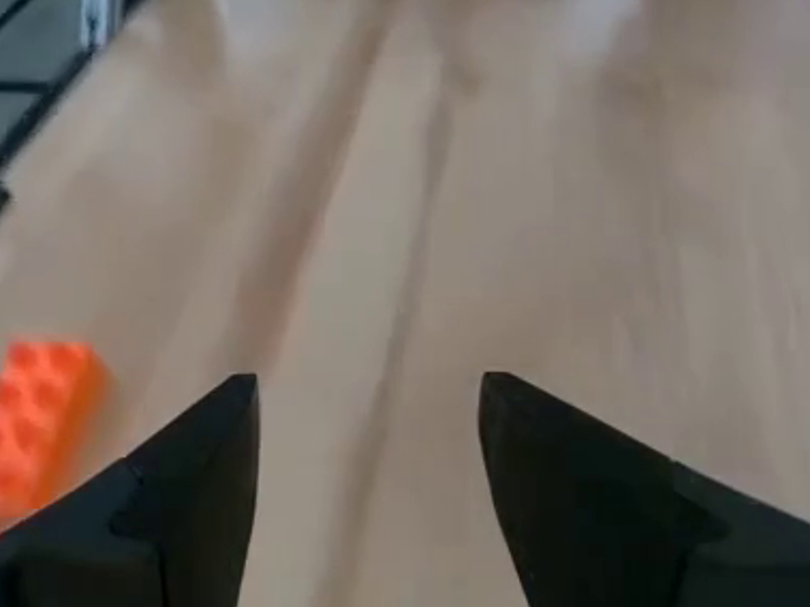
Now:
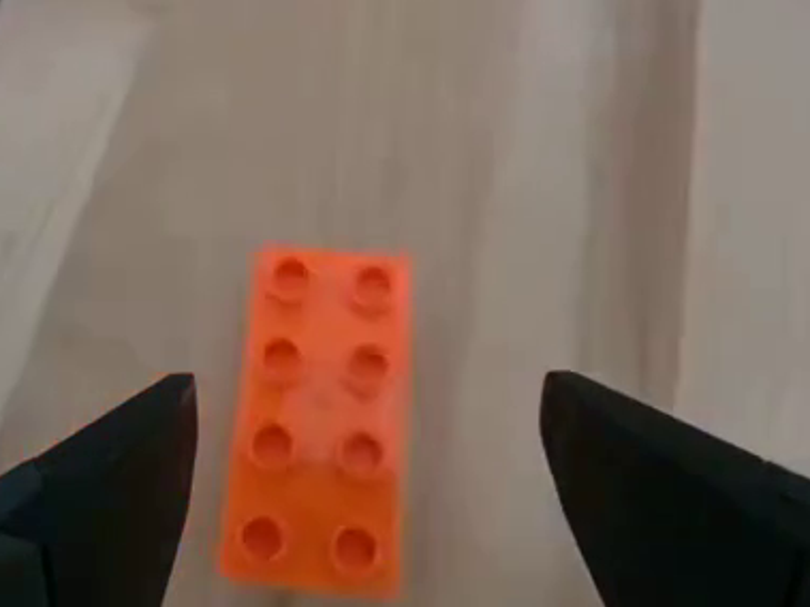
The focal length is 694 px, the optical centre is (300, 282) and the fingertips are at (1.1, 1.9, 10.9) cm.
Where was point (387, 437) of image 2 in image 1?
[48, 428]
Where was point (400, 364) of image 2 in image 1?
[63, 391]
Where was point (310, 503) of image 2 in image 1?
out of view
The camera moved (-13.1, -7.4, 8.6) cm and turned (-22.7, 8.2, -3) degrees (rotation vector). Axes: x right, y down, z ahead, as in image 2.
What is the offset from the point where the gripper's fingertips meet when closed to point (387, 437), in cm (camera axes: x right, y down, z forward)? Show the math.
In image 1: (48, 428)
Lens distortion: small
With the camera's turn undone = (48, 428) rotated by (22.7, -8.2, 3) degrees = (-73, 132)
Disparity in x = -73 − 387 = -460 px
Pixels from centre = -73 − 300 = -373 px
Depth = (focal length × move right − pixels from centre × move ahead) / disparity = (694 × (-13.1) − (-373) × 8.6) / (-460) = (-9091.4 − (-3207.8)) / (-460) = -5883.6 / (-460) = 12.8 cm
Right of the camera = (x − centre x) × depth / focal length = (387 − 300) × 12.8 / 694 = 1.6 cm
Down from the camera = (y − centre y) × depth / focal length = (437 − 282) × 12.8 / 694 = 2.9 cm
From the fingertips = (right, down, depth) − fingertips = (1.6, 2.9, 12.8) − (1.1, 1.9, 10.9) = (0.5, 1.0, 1.9) cm
Between the fingers? maybe
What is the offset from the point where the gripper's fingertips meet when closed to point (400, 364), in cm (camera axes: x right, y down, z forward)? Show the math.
In image 1: (63, 391)
Lens distortion: small
With the camera's turn undone = (63, 391) rotated by (22.7, -8.2, 3) degrees = (-60, 93)
Disparity in x = -60 − 400 = -460 px
Pixels from centre = -60 − 300 = -360 px
Depth = (focal length × move right − pixels from centre × move ahead) / disparity = (694 × (-13.1) − (-360) × 8.6) / (-460) = (-9091.4 − (-3096)) / (-460) = -5995.4 / (-460) = 13.0 cm
Right of the camera = (x − centre x) × depth / focal length = (400 − 300) × 13.0 / 694 = 1.9 cm
Down from the camera = (y − centre y) × depth / focal length = (364 − 282) × 13.0 / 694 = 1.5 cm
From the fingertips = (right, down, depth) − fingertips = (1.9, 1.5, 13.0) − (1.1, 1.9, 10.9) = (0.8, -0.4, 2.1) cm
Between the fingers? no
